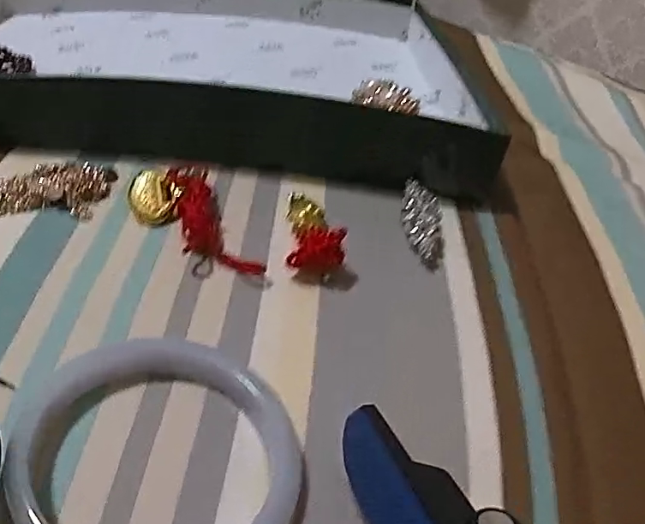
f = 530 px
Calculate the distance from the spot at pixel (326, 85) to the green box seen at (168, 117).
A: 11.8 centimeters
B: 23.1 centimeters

A

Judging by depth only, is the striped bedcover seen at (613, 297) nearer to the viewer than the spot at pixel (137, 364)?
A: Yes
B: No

B

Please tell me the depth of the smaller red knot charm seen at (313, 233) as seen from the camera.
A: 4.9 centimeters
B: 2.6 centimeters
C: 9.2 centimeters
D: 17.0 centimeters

D

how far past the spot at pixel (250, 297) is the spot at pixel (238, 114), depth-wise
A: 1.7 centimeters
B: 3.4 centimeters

B

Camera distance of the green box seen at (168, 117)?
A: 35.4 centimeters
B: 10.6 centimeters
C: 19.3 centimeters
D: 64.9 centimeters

C

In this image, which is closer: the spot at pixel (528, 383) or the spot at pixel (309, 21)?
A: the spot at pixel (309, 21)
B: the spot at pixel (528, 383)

B

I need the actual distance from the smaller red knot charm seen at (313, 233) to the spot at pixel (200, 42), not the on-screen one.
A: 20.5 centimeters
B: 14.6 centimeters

A

